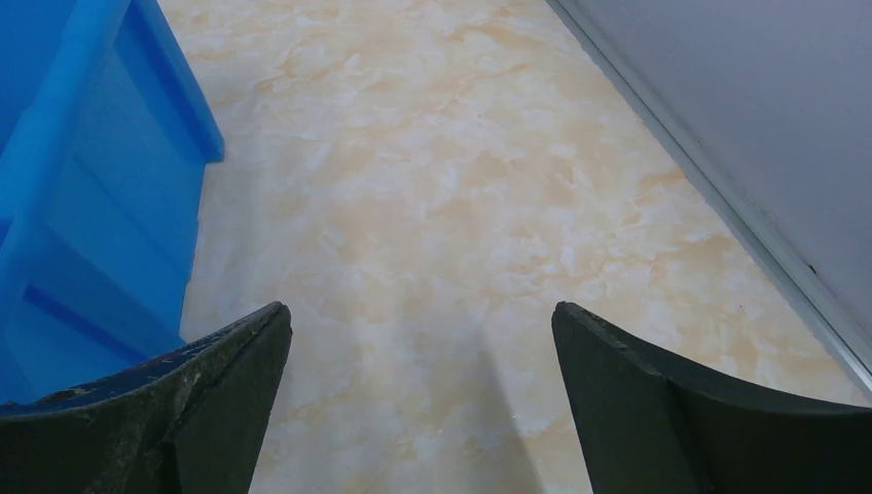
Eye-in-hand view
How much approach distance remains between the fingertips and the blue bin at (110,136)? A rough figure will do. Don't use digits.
six centimetres
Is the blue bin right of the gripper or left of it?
left
